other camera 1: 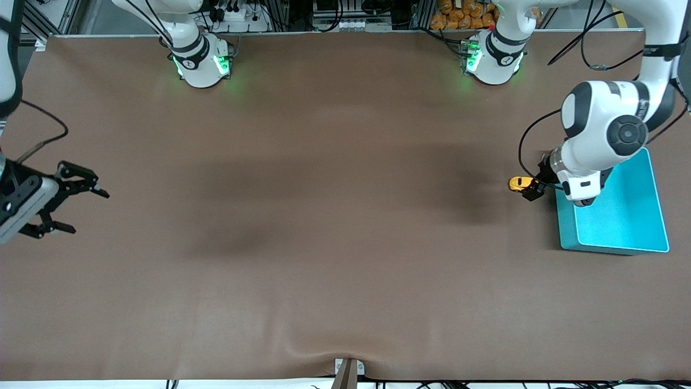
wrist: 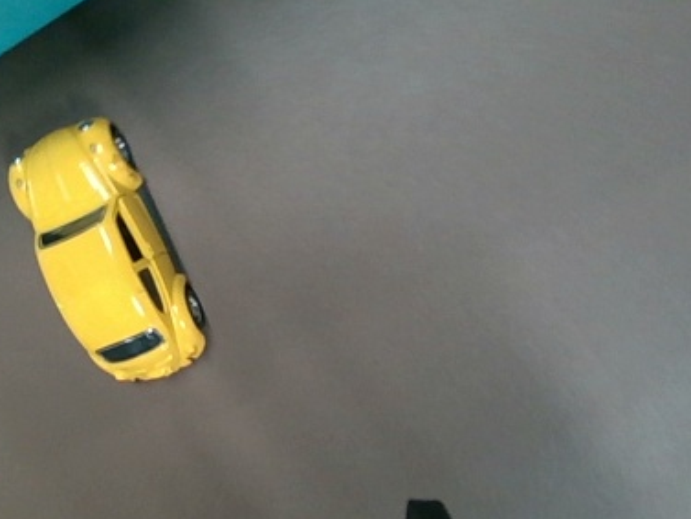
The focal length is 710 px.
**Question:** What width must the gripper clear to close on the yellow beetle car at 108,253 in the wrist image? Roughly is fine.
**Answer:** About 51 mm

